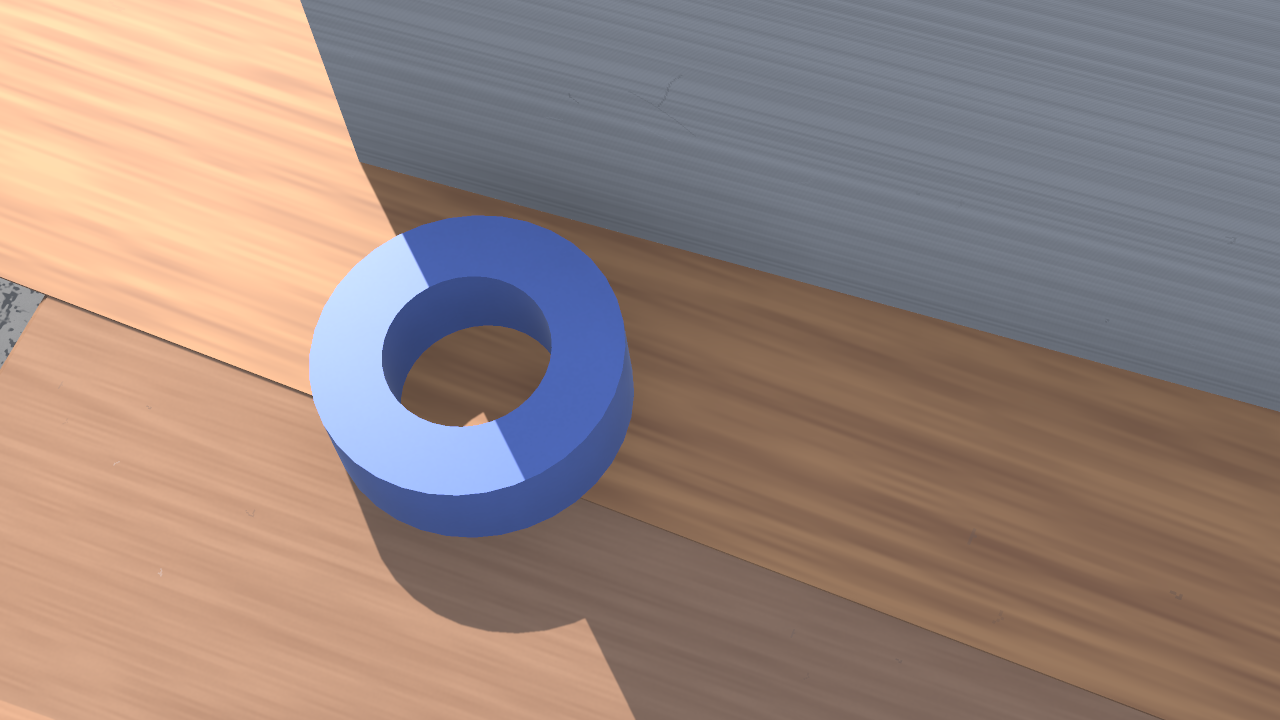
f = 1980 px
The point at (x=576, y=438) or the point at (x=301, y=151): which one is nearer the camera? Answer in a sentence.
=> Between the point at (x=301, y=151) and the point at (x=576, y=438), the nearer to the camera turns out to be the point at (x=576, y=438).
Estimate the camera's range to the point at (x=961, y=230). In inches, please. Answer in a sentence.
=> From where the picture was taken, the point at (x=961, y=230) is about 14.0 in away.
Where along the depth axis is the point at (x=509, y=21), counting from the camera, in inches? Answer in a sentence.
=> The range from the camera to the point at (x=509, y=21) is 13.8 in.
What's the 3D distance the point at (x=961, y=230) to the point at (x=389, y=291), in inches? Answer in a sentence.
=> distance from the point at (x=961, y=230) to the point at (x=389, y=291) is roughly 4.2 in
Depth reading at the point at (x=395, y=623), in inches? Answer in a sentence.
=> The z-distance from the camera to the point at (x=395, y=623) is 14.4 in.
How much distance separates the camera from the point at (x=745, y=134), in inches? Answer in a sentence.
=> The photo places the point at (x=745, y=134) at a depth of 14.0 in.
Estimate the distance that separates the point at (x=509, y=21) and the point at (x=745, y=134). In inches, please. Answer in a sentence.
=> The real-world distance between the point at (x=509, y=21) and the point at (x=745, y=134) is approximately 1.8 in.
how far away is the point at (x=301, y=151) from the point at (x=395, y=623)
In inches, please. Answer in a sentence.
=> The Euclidean distance from the point at (x=395, y=623) to the point at (x=301, y=151) measures 4.3 in.
